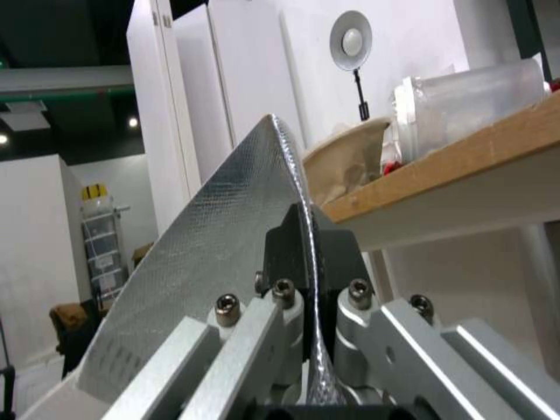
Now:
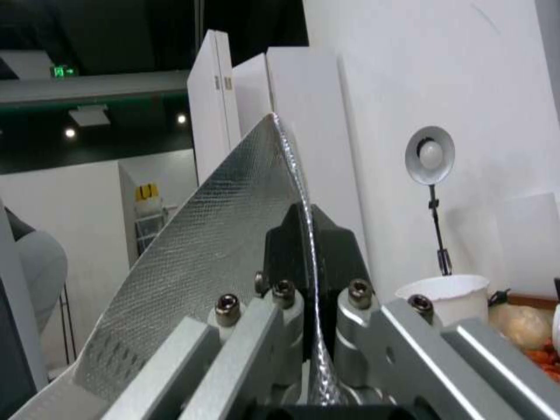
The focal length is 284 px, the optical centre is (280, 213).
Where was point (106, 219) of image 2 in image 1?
[46, 216]
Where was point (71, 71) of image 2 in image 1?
[0, 63]
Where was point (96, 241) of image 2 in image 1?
[35, 241]
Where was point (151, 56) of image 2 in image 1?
[94, 50]
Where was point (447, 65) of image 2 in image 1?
out of view
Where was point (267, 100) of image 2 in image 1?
[210, 49]
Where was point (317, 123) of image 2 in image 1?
[260, 71]
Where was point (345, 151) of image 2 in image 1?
[288, 98]
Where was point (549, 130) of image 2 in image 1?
[448, 16]
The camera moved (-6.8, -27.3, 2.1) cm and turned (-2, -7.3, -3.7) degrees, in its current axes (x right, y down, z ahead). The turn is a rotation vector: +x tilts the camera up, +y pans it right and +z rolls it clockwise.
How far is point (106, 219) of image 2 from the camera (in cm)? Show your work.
Same point in image 1: (46, 216)
Lens distortion: small
Corrected for the turn = (46, 216) rotated by (2, 7.3, 3.7) degrees = (102, 194)
Shift in y = 194 - 219 = -25 px
Pixels from centre = 194 - 213 = -19 px
Depth = (focal length * move down - pixels from centre * move ahead) / shift = (284 * (-27.3) - (-19) * 2.1) / (-25) = (-7753.2 - (-39.9)) / (-25) = -7713.3 / (-25) = 308.5 cm
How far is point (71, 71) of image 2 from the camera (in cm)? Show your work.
Same point in image 1: (0, 63)
Lens distortion: small, but non-square pixels can throw off triangulation
Depth by eye ~ 374.7 cm
